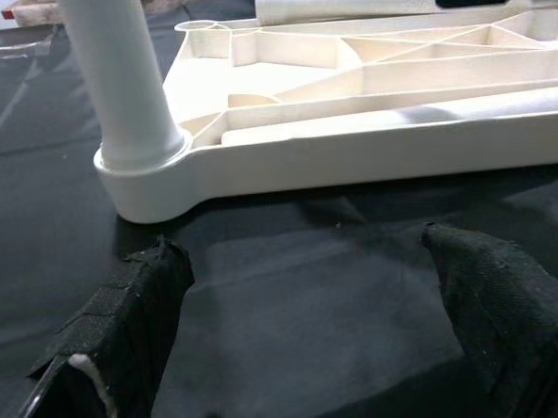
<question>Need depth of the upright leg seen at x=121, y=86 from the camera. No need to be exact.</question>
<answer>17 centimetres.</answer>
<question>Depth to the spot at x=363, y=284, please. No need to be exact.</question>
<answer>17 centimetres.</answer>
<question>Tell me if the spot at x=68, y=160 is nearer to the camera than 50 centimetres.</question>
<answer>Yep.</answer>
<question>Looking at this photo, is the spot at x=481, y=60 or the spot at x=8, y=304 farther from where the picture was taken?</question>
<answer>The spot at x=481, y=60.</answer>
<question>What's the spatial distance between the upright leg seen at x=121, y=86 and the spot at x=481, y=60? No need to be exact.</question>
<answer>25 centimetres.</answer>
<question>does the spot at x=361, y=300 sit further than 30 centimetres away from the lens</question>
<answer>Nope.</answer>
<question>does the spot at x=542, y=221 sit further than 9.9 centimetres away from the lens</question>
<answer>Yep.</answer>
